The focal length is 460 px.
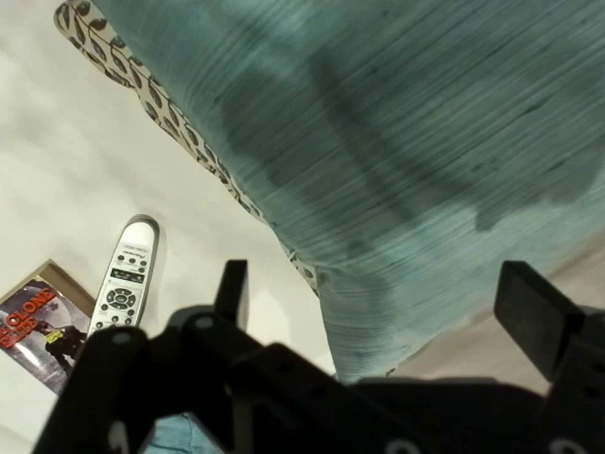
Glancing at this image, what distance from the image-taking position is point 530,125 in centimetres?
18.5

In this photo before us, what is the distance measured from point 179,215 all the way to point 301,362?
43.6 cm

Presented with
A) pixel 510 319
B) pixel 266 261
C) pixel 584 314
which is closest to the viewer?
pixel 584 314

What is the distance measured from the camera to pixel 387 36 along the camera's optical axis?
177 millimetres

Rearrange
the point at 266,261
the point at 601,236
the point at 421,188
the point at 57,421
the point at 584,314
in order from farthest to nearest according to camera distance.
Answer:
the point at 266,261 → the point at 601,236 → the point at 421,188 → the point at 584,314 → the point at 57,421

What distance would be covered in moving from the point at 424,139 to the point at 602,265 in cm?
31.0

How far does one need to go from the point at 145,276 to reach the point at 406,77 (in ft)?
1.327

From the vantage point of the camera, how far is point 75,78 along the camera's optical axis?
1.465ft

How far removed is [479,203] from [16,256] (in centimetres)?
50.3

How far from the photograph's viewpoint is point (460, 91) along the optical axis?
181 millimetres

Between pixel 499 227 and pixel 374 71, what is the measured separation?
87 millimetres

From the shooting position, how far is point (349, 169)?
19.7cm

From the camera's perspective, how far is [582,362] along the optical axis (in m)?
0.094

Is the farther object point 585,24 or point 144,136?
point 144,136

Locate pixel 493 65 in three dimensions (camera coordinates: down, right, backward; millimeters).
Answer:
(-61, 72, -178)

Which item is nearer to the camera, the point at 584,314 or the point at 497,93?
the point at 584,314

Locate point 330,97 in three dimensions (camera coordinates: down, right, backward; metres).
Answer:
(-0.052, 0.011, -0.187)

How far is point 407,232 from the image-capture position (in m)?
0.204

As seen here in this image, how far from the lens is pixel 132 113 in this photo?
18.19 inches

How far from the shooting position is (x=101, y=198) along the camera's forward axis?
49.1 cm

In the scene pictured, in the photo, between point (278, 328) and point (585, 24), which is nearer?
point (585, 24)

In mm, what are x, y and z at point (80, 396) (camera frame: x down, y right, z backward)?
(33, -43, -87)

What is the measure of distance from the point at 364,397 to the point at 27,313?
52.8cm
